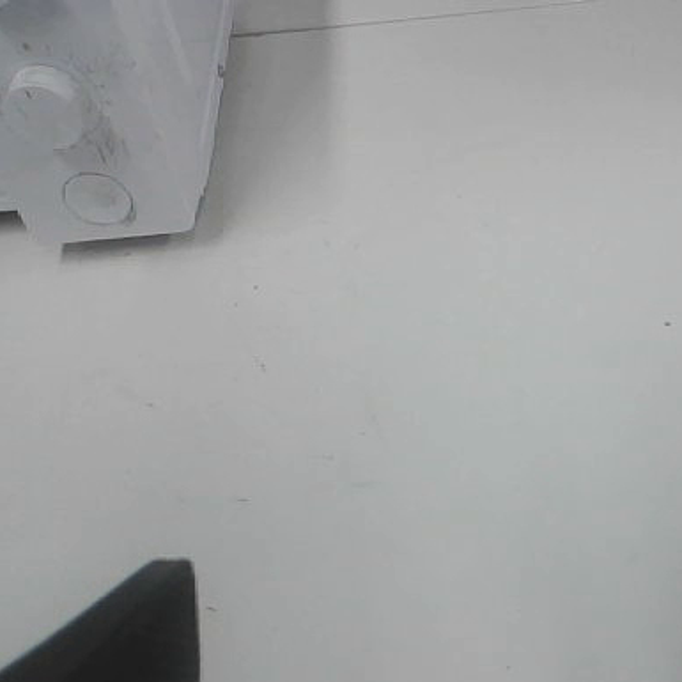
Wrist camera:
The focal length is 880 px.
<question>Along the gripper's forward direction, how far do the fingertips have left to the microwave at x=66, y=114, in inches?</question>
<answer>14.1 in</answer>
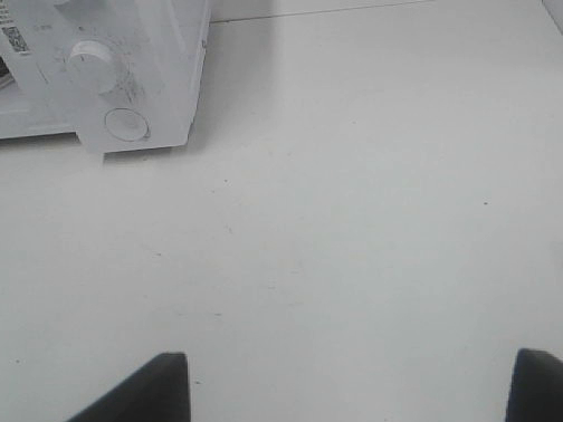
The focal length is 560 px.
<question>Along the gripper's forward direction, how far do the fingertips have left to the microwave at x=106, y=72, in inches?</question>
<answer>14.0 in</answer>
